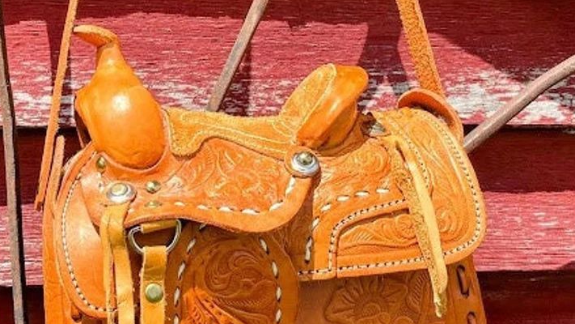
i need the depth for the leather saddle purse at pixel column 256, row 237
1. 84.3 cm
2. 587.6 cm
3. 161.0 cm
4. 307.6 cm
1
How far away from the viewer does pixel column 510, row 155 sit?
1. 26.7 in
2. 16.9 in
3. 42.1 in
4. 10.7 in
3
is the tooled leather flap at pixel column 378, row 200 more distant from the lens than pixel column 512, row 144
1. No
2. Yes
1
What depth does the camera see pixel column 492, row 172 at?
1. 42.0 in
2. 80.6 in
1
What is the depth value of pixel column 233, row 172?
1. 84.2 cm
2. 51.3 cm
1
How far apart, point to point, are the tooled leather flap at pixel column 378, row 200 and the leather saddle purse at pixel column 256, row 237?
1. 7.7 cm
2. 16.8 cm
1
